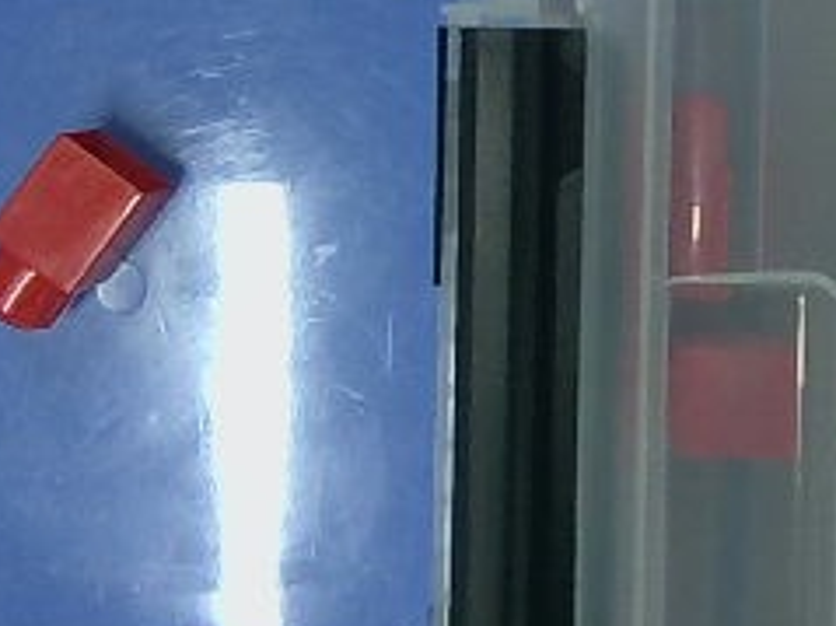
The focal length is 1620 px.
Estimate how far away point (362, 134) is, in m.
0.48
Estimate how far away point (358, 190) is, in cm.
48.5
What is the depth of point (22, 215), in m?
0.46
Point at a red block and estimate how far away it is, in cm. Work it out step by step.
Position in the image: (75, 222)
Edges: (14, 193), (113, 271)
Span in pixels = sqrt((113 - 14)**2 + (271 - 193)**2) = 126 px
Real span ~ 3.5 cm
Depth = focal length * real span / span in pixels = 1620 * 3.5 / 126 = 45.0 cm
